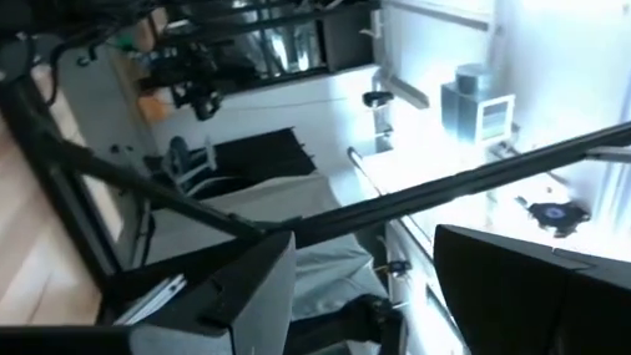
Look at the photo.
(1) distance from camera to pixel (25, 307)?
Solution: Pixel (25, 307) sits about 395 mm away.
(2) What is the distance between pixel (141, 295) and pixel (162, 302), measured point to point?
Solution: Estimated: 36 mm.
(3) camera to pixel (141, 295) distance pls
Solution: It's 589 mm away.
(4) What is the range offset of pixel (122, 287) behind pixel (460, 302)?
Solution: Pixel (122, 287) is 498 mm farther back.
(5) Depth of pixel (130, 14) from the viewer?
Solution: I'd say 444 mm.
